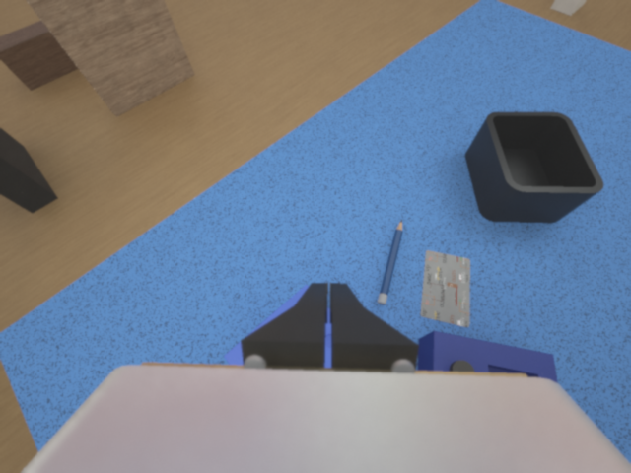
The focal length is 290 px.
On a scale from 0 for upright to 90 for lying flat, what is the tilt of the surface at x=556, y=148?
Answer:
around 0°
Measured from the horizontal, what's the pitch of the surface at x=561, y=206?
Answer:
around 90°
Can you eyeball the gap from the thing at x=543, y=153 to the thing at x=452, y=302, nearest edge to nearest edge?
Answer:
around 3 inches
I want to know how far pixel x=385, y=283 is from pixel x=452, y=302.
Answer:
around 3 inches
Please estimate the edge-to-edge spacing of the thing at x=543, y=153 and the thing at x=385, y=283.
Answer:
around 4 inches
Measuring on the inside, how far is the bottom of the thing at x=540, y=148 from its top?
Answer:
around 2 inches
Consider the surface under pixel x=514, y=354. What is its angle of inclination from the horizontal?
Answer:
around 0°
